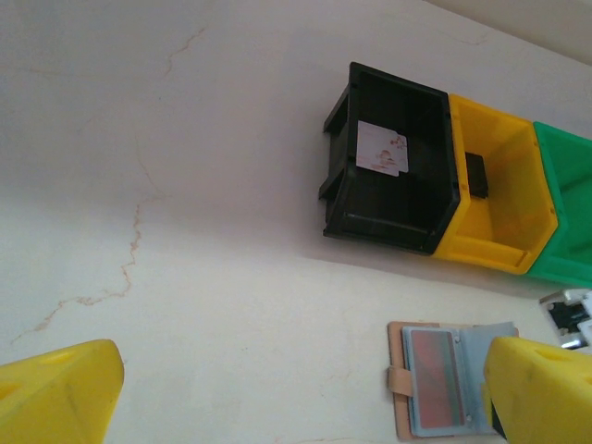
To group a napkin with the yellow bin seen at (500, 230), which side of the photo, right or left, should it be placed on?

Right

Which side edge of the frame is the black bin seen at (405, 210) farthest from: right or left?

Left

